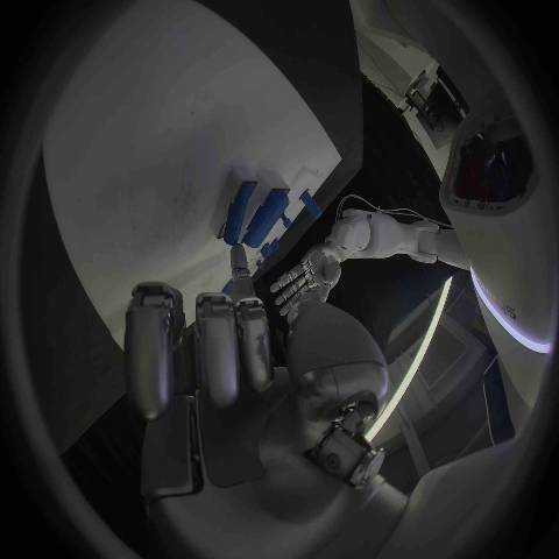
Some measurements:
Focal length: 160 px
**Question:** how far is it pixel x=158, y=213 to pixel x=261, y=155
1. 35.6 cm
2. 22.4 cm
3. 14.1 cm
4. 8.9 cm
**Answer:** 4.

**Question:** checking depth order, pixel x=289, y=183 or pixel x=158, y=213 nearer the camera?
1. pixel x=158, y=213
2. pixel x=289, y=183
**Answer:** 1.

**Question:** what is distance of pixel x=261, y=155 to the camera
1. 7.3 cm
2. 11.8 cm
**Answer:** 2.

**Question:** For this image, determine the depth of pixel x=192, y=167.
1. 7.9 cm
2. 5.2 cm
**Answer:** 1.

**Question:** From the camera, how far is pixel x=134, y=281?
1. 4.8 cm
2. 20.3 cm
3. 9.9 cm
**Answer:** 3.

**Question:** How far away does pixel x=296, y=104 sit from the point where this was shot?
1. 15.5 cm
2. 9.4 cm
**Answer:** 2.

